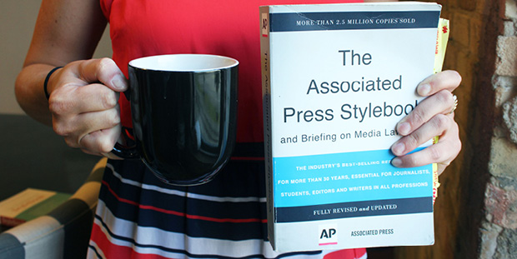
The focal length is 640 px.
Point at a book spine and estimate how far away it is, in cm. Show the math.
Pixel: (268, 117)
Endpoints: (264, 6), (273, 247)
Size in pixels = sqrt((273 - 264)^2 + (247 - 6)^2) = 241 px
True size: about 20.6 cm
Depth = focal length * true size / size in pixels = 640 * 20.6 / 241 = 54.7 cm
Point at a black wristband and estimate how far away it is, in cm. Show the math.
Pixel: (47, 81)
Endpoints: (47, 99), (54, 67)
Size in pixels = sqrt((54 - 47)^2 + (99 - 67)^2) = 33 px
True size: about 3.4 cm
Depth = focal length * true size / size in pixels = 640 * 3.4 / 33 = 65.9 cm
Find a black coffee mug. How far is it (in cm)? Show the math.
Pixel: (182, 116)
Endpoints: (177, 184), (188, 54)
Size in pixels = sqrt((188 - 177)^2 + (184 - 54)^2) = 130 px
True size: about 11.0 cm
Depth = focal length * true size / size in pixels = 640 * 11.0 / 130 = 54.2 cm
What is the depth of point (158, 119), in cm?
53.6
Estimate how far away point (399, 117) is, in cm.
56.1
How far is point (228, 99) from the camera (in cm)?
54.4
